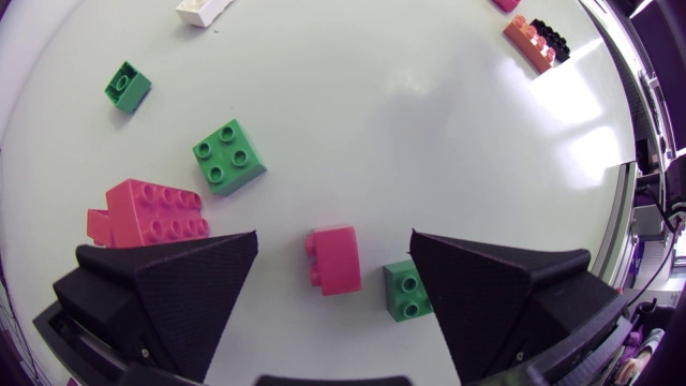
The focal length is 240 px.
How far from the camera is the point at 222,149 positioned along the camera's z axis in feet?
0.403

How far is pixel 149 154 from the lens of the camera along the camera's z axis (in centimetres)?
13.9

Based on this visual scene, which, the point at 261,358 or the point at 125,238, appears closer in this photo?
the point at 125,238

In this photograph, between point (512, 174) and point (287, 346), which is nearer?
point (287, 346)

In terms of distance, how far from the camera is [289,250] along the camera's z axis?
5.32 inches

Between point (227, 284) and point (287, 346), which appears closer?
point (227, 284)

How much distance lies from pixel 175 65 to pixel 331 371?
25.1 cm

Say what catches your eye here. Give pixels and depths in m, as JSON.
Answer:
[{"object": "small red brick", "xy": [333, 261], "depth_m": 0.105}]

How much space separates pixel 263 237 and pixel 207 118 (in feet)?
0.282

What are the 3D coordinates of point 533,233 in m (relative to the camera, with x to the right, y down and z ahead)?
(0.165, 0.048, 0.144)

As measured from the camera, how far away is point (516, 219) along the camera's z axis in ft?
0.475

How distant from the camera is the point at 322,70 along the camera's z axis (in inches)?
6.04

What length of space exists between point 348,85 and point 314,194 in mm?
74

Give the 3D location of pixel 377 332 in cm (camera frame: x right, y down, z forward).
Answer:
(2.9, 10.0, 12.9)

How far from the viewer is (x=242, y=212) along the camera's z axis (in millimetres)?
137

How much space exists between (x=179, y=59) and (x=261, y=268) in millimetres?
169

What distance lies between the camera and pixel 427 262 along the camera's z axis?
0.301 ft

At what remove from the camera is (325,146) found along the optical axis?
14.6cm
